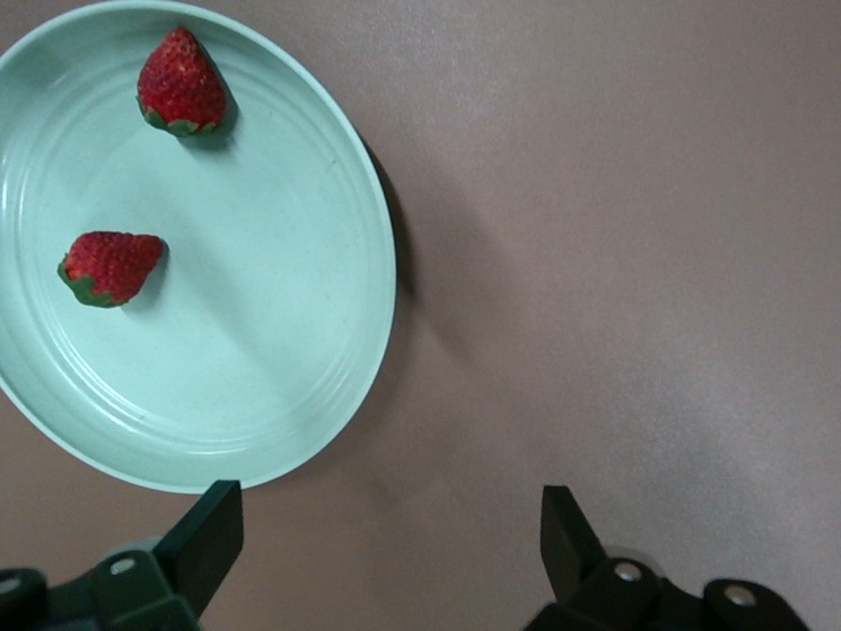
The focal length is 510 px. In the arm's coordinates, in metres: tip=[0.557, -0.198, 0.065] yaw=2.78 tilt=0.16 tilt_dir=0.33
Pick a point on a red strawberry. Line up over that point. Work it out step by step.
Red strawberry: at (107, 266)
Going straight down, the gripper lands at: (421, 427)
Offset right in the image ≈ -0.123 m
Offset up in the image ≈ 0.077 m
Image right, in the arm's axes = (cos(yaw), sin(yaw)) = (cos(2.78), sin(2.78)) = (-0.935, 0.354)
Image up, in the arm's axes = (-sin(yaw), cos(yaw)) = (-0.354, -0.935)
Move = offset right · image right + offset up · image up = -0.123 · (-0.935, 0.354) + 0.077 · (-0.354, -0.935) = (0.088, -0.116) m
Target = tip + move = (0.557, -0.198) + (0.088, -0.116) = (0.645, -0.314) m
Length of the move = √(0.088² + (-0.116)²) = 0.146 m
Lined up already (within 0.02 m)? 0.146 ≥ 0.02, so no
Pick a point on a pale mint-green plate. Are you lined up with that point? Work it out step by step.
Pale mint-green plate: at (243, 355)
Going straight down, the gripper lands at: (421, 427)
Offset right in the image ≈ -0.080 m
Offset up in the image ≈ 0.034 m
Image right, in the arm's axes = (cos(yaw), sin(yaw)) = (cos(2.78), sin(2.78)) = (-0.935, 0.354)
Image up, in the arm's axes = (-sin(yaw), cos(yaw)) = (-0.354, -0.935)
Move = offset right · image right + offset up · image up = -0.080 · (-0.935, 0.354) + 0.034 · (-0.354, -0.935) = (0.063, -0.060) m
Target = tip + move = (0.557, -0.198) + (0.063, -0.060) = (0.620, -0.258) m
Length of the move = √(0.063² + (-0.060)²) = 0.087 m
Lined up (within 0.02 m)? 0.087 ≥ 0.02, so no
